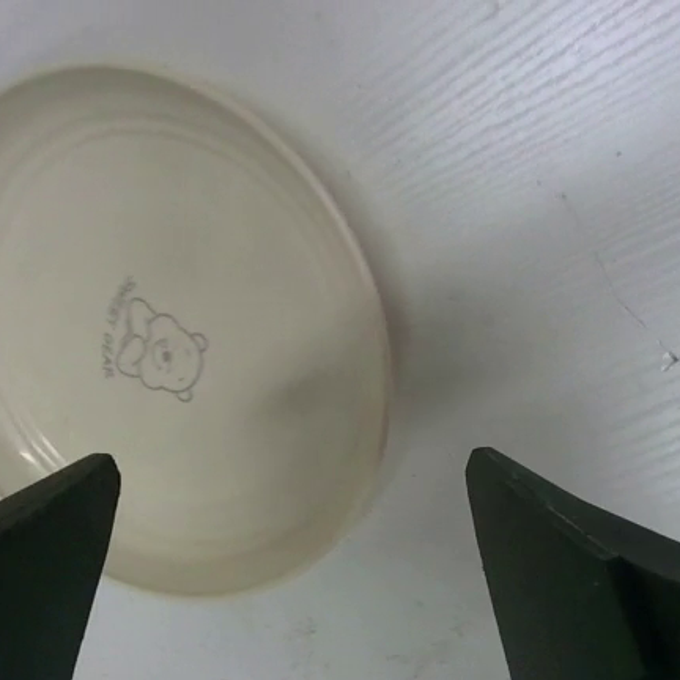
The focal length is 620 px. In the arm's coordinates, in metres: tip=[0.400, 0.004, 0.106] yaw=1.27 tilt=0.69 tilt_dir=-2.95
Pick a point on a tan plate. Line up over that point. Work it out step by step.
Tan plate: at (144, 287)
Where the gripper would land: (376, 381)
Error right in the image ≈ -0.092 m
Error up in the image ≈ 0.030 m
Image right, in the arm's axes = (cos(yaw), sin(yaw)) = (cos(1.27), sin(1.27)) = (0.296, 0.955)
Image up, in the arm's axes = (-sin(yaw), cos(yaw)) = (-0.955, 0.296)
Move = error right × image right + error up × image up = -0.092 × (0.296, 0.955) + 0.030 × (-0.955, 0.296) = (-0.056, -0.079) m
Goal = tip + move = (0.400, 0.004) + (-0.056, -0.079) = (0.344, -0.075) m
Length of the move = √((-0.056)² + (-0.079)²) = 0.097 m
Already lined up (within 0.02 m)? 0.097 ≥ 0.02, so no
